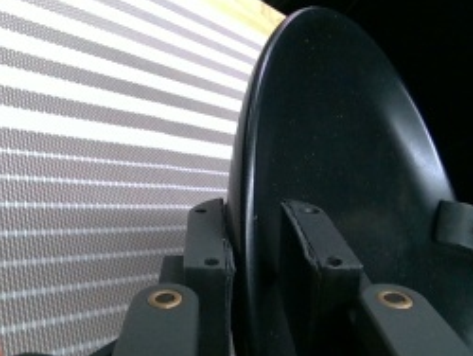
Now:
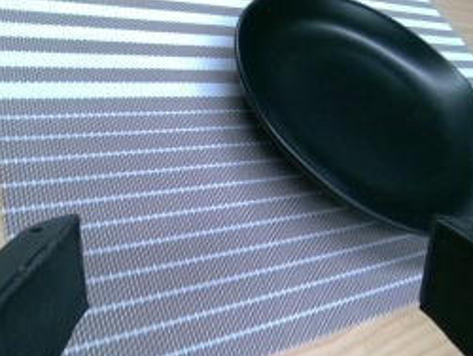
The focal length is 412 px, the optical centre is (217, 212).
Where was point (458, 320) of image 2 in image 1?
on the gripper
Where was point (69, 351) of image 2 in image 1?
out of view
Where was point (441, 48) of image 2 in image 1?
hidden
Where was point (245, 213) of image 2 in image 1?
out of view
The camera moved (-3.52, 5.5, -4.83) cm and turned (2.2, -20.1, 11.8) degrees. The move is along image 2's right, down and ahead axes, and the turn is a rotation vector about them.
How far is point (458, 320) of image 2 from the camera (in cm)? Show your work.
Match in image 1: it moves with the camera, so can't triangulate
Depth by eye ~ 8.5 cm
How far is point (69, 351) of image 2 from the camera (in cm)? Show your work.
Match in image 1: out of view, so can't triangulate
Depth by eye ~ 15.6 cm
